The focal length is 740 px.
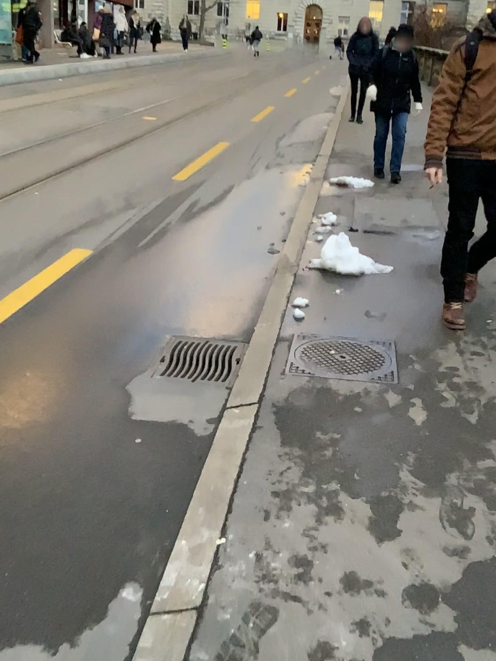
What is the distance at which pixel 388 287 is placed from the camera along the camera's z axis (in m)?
4.58

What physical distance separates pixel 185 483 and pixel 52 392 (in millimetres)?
950

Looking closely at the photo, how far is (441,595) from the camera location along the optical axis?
2056mm

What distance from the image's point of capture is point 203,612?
198 cm

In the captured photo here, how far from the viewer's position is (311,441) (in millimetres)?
2842

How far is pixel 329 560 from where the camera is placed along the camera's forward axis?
2183 mm

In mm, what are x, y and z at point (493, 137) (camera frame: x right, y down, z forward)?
(1218, -959, 3672)

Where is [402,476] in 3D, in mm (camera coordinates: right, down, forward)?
(543, 513, 2616)

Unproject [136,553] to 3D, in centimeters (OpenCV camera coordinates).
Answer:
(-34, 69, 230)

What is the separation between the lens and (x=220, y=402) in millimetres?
3272

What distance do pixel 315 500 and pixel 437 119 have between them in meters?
2.21

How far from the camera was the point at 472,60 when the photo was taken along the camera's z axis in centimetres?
365

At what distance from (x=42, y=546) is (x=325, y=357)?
5.63 feet

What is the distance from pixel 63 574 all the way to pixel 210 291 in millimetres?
2690

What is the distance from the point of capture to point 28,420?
3.07 m

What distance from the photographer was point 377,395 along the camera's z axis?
3215 mm

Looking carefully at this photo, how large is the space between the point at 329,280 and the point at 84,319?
5.07 ft
